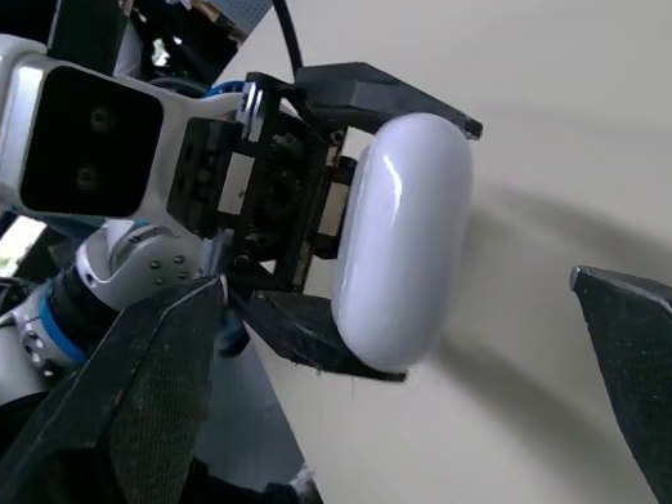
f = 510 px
Which is further into the scene, the surface at x=92, y=3 or the surface at x=399, y=173? -> surface at x=92, y=3
Judging from the image, how far is the surface at x=399, y=173 from the surface at x=139, y=209, in meters? Roughly is fine. Number only. -> 0.11
What distance is there between the surface at x=645, y=255 and the surface at x=249, y=112, in meters? Roughly is fine. Number only. -> 0.14
depth from camera for the surface at x=645, y=255
Answer in meters. Roughly is fine. Number only. -> 0.17
Between the surface at x=323, y=239 and the surface at x=354, y=66, how far is it, in meters? Roughly is fine. Number only. -> 0.06
Estimate depth: the surface at x=354, y=66. Answer in meters. Roughly is fine. Number only. -> 0.14
Distance of the surface at x=249, y=112 from camera < 0.2 m? Return a boolean. -> true
Taking 0.34 m as the threshold, is the surface at x=139, y=209 beyond it from the camera? Return a boolean. -> false
